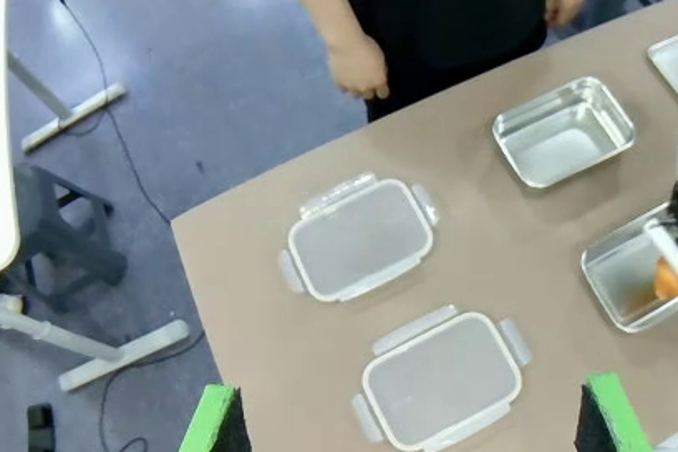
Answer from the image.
Does moving the tray @ (x=574, y=128) to the image centre require decreasing its x-coordinate? Answer: yes
If the hand sits mid-frame, which side of it, right or left, has less room to spare because of the tray @ (x=574, y=128)? Answer: right
